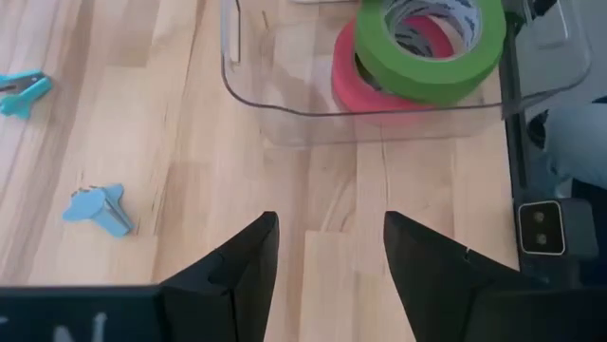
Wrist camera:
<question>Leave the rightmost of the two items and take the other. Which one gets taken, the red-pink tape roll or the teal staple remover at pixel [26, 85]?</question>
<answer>the teal staple remover</answer>
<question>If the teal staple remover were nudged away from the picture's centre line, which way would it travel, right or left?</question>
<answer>left</answer>
